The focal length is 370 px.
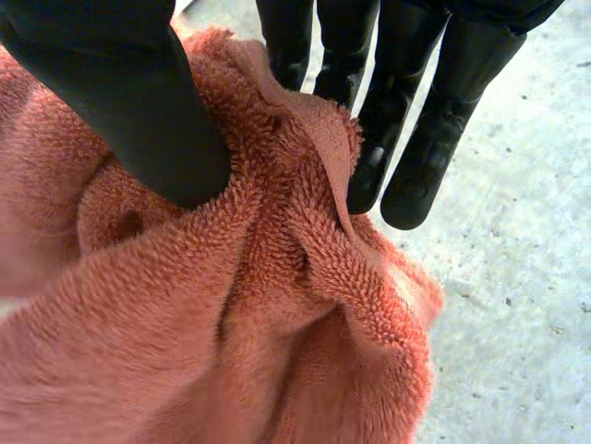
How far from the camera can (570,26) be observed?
0.699 m

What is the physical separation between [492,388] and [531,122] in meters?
0.460

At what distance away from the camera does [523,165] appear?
0.628 meters

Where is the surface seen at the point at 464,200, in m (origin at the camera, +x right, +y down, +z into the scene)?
(0.297, -0.032, 0.627)

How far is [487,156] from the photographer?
2.118 feet

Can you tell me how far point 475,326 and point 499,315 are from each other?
1.61 inches

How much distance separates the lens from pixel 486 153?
648mm

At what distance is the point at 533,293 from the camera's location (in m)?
0.561

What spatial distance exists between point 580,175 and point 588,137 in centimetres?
7.5

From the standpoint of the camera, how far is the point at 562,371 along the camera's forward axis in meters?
0.521

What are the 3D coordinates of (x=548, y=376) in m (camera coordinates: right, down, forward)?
(0.372, 0.227, 0.522)

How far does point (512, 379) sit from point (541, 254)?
20.0cm

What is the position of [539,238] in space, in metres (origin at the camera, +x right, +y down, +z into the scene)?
(0.401, 0.031, 0.585)

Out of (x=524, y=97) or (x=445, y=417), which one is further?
(x=524, y=97)

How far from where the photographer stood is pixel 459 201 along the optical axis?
0.628 m

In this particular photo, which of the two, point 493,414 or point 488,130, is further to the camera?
point 488,130

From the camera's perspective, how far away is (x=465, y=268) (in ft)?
1.936

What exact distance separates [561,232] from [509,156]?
152 mm

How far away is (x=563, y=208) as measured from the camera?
1.943 ft

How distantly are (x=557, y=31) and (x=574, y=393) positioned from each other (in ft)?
2.132
